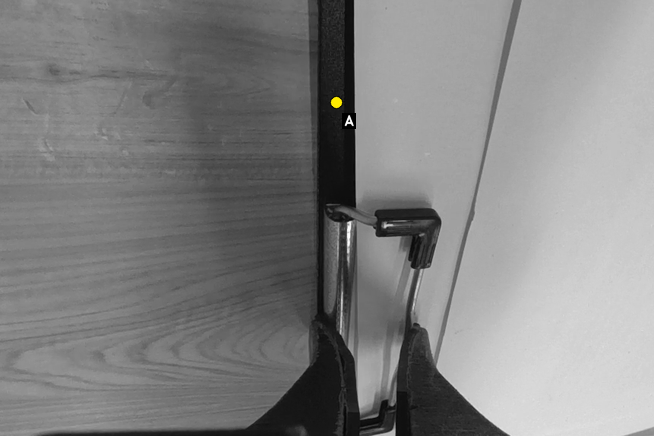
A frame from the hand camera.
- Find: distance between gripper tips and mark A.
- 7.2 centimetres
